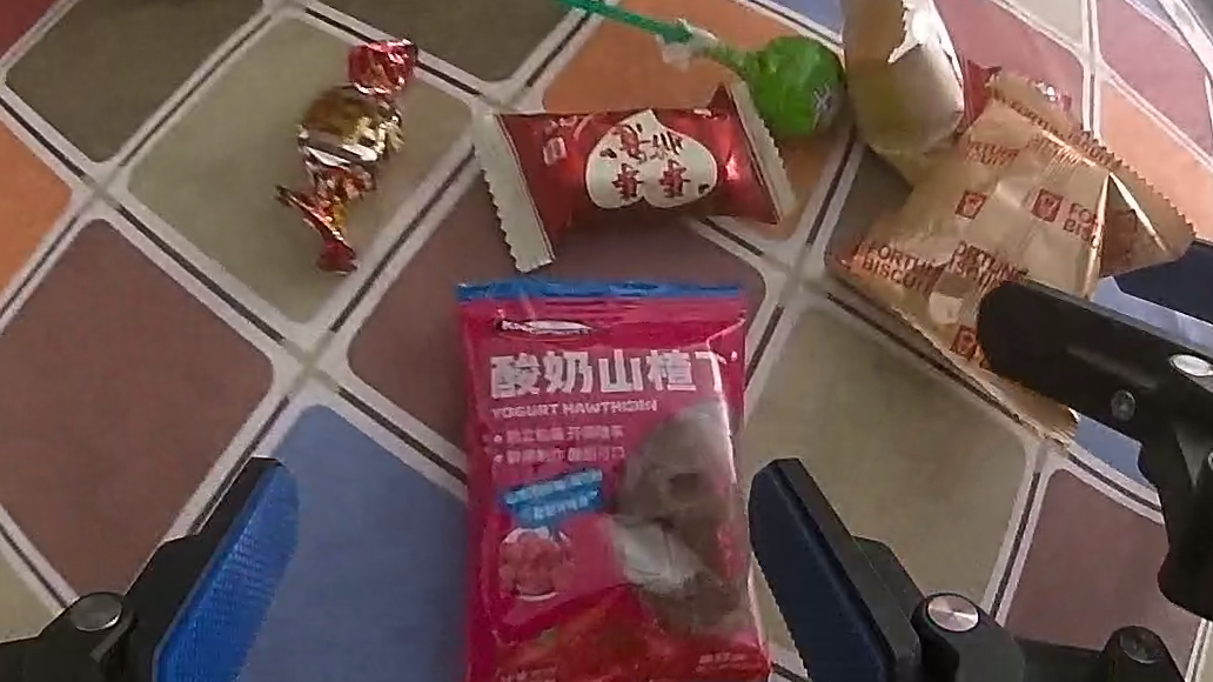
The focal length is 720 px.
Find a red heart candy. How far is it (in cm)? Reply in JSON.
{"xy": [638, 174], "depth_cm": 13.9}
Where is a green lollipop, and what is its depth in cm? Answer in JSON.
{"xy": [803, 80], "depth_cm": 14.8}
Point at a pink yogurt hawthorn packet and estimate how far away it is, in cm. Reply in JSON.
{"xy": [603, 503], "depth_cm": 11.6}
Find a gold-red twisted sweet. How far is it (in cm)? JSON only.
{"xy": [344, 151], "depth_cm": 14.3}
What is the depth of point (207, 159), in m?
0.162
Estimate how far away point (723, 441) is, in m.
0.122
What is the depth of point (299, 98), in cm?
17.0
